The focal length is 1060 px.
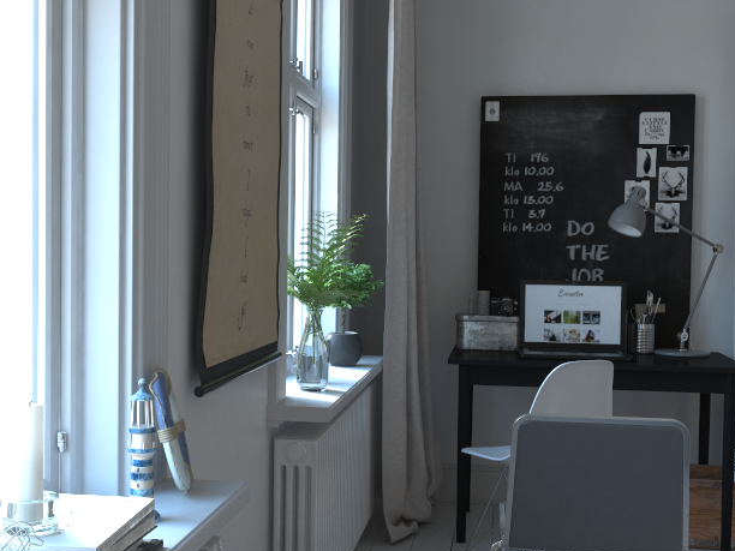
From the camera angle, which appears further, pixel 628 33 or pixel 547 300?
pixel 628 33

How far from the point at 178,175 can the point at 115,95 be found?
35 cm

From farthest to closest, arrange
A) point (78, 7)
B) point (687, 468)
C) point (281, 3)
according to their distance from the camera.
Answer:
point (281, 3) > point (687, 468) > point (78, 7)

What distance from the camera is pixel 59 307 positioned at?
1824 millimetres

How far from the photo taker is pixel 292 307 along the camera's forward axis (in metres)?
3.73

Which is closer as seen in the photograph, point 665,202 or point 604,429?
point 604,429

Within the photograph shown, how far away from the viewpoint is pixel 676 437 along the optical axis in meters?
2.62

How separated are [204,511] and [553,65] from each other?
3655 millimetres

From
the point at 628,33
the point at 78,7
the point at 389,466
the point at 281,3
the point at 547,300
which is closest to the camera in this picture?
the point at 78,7

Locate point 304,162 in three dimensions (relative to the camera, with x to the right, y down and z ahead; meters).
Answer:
(-0.25, -0.44, 4.18)

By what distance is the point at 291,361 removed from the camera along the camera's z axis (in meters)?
3.73

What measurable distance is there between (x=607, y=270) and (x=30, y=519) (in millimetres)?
3905

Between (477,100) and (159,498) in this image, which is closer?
(159,498)

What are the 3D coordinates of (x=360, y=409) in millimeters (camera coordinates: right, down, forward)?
(-25, 498, 3942)

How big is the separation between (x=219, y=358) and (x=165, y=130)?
0.60m

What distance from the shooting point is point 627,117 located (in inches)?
193

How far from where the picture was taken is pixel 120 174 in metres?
1.84

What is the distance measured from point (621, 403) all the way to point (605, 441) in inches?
95.3

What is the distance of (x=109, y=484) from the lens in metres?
1.86

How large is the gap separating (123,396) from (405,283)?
252cm

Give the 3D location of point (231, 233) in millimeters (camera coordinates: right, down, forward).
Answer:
(-313, -96, 2431)

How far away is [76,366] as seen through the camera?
184 centimetres

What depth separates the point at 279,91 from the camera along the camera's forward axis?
2926 mm
